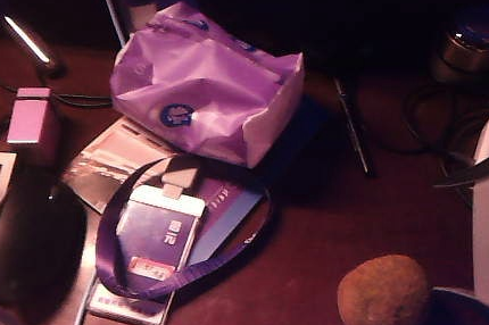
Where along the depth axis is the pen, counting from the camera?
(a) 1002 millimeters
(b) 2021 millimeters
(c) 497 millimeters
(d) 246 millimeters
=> (c) 497 millimeters
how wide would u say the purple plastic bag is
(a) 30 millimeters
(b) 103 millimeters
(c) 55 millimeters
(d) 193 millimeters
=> (b) 103 millimeters
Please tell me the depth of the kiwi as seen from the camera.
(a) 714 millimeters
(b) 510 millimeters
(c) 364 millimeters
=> (c) 364 millimeters
